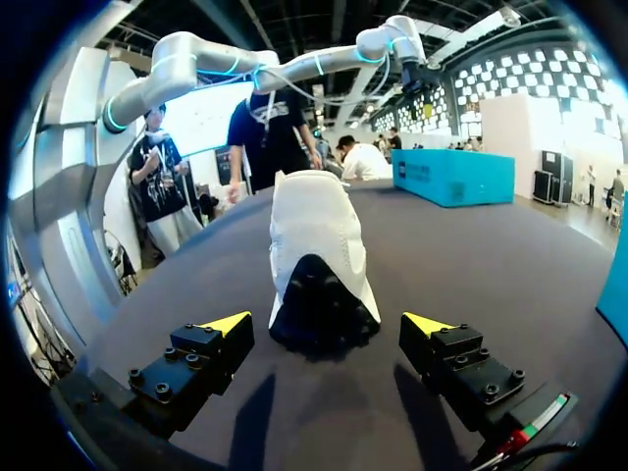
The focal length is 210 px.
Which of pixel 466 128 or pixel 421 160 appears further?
pixel 466 128

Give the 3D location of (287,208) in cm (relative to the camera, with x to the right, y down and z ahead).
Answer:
(-2.3, -1.9, 11.8)

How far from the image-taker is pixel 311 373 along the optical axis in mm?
123

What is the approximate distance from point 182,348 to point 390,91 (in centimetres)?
782.4

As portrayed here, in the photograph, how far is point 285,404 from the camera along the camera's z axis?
0.327ft

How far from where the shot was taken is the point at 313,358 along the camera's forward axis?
0.135 meters

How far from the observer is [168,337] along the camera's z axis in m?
0.150

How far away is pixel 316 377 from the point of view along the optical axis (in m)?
0.120

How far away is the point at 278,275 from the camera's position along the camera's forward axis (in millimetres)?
128

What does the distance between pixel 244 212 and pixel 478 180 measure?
0.685 m

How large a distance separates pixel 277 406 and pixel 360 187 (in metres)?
0.752

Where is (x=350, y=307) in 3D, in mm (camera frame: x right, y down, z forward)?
(15, 43, 128)

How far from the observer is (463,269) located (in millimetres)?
208

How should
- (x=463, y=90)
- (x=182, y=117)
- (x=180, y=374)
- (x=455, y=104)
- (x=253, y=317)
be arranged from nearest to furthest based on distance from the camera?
(x=180, y=374) → (x=253, y=317) → (x=182, y=117) → (x=463, y=90) → (x=455, y=104)

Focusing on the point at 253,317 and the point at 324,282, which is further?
the point at 253,317

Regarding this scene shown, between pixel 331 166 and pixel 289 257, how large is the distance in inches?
139.44

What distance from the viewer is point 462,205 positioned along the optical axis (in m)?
0.433

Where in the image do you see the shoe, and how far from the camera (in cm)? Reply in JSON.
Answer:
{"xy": [319, 235], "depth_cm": 11.8}
